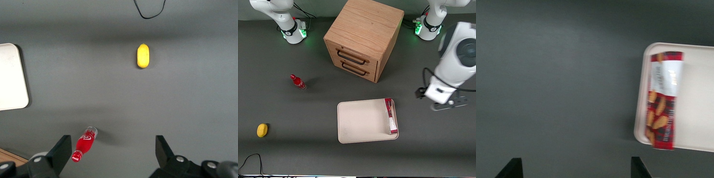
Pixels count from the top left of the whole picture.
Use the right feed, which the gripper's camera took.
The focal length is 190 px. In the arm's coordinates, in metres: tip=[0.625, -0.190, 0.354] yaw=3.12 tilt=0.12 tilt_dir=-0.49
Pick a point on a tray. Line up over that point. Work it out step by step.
Tray: pixel (712, 98)
Spot straight below the gripper: (597, 105)
Error right in the picture ≈ 0.288 m
Error up in the picture ≈ 0.018 m
Picture right, in the arm's axes = (cos(yaw), sin(yaw)) = (cos(3.12), sin(3.12)) = (-1.000, 0.022)
Picture up, in the arm's axes = (-sin(yaw), cos(yaw)) = (-0.022, -1.000)
Move = error right · picture right + error up · picture up = 0.288 · (-1.000, 0.022) + 0.018 · (-0.022, -1.000) = (-0.288, -0.012) m
Goal = tip + move = (0.625, -0.190) + (-0.288, -0.012) = (0.337, -0.202) m
Distance to move = √((-0.288)² + (-0.012)²) = 0.288 m
Lined up before the move (within 0.02 m)? 0.288 ≥ 0.02, so no
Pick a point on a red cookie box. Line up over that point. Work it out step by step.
Red cookie box: pixel (662, 99)
Spot straight below the gripper: (597, 105)
Error right in the picture ≈ 0.144 m
Error up in the picture ≈ 0.023 m
Picture right, in the arm's axes = (cos(yaw), sin(yaw)) = (cos(3.12), sin(3.12)) = (-1.000, 0.022)
Picture up, in the arm's axes = (-sin(yaw), cos(yaw)) = (-0.022, -1.000)
Move = error right · picture right + error up · picture up = 0.144 · (-1.000, 0.022) + 0.023 · (-0.022, -1.000) = (-0.145, -0.020) m
Goal = tip + move = (0.625, -0.190) + (-0.145, -0.020) = (0.480, -0.210) m
Distance to move = √((-0.145)² + (-0.020)²) = 0.146 m
Lined up before the move (within 0.02 m)? 0.146 ≥ 0.02, so no
